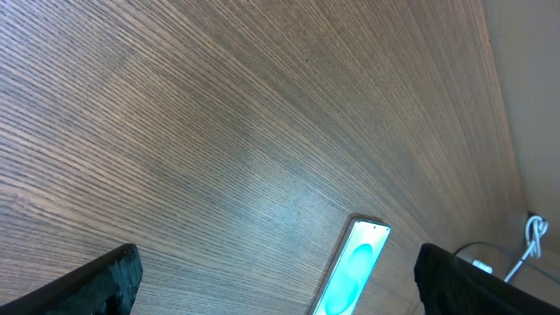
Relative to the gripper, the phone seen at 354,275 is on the right.
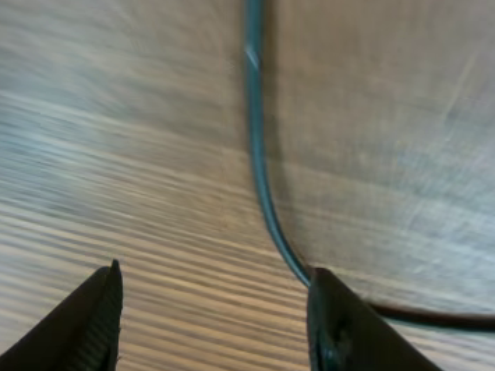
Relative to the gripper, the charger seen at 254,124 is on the right.
